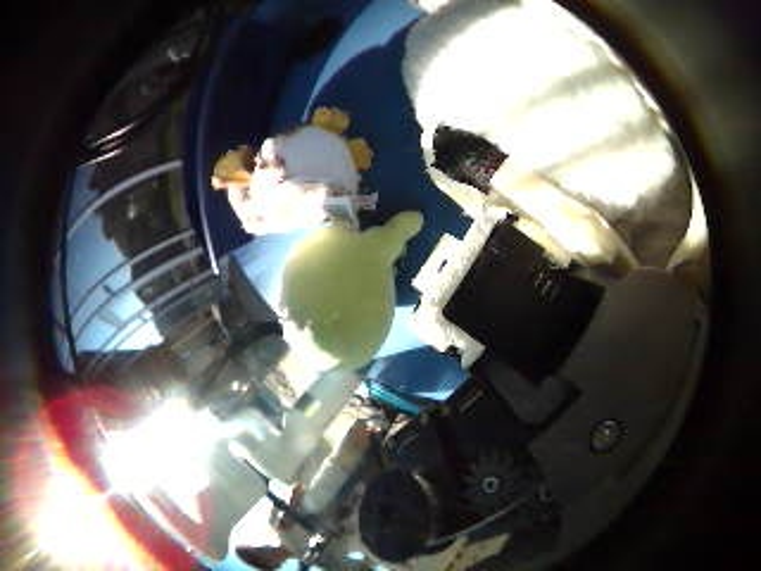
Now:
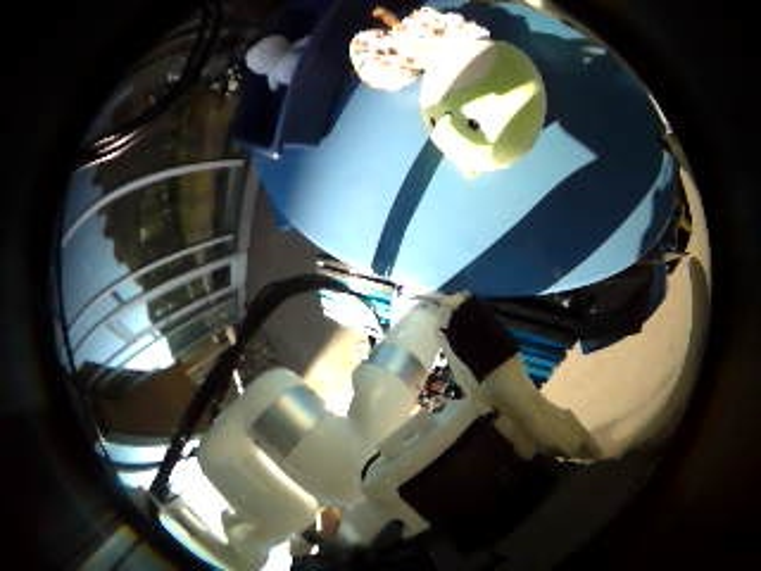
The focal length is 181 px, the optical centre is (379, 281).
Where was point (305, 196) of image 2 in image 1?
[254, 267]
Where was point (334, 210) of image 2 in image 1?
[275, 289]
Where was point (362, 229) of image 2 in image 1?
hidden
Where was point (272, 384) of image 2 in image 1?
[243, 417]
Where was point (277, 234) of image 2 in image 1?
hidden
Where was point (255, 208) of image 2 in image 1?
hidden
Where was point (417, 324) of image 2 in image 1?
[335, 381]
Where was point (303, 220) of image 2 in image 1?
[256, 282]
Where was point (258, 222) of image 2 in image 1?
hidden
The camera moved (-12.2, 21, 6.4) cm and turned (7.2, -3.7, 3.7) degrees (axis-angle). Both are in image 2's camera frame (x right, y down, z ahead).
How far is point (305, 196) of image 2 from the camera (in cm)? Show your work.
Match in image 1: (254, 267)
Lens distortion: too large to triangulate
Depth ≈ 33.5 cm
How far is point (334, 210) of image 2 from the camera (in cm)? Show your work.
Match in image 1: (275, 289)
Lens distortion: too large to triangulate
Depth ≈ 31.3 cm
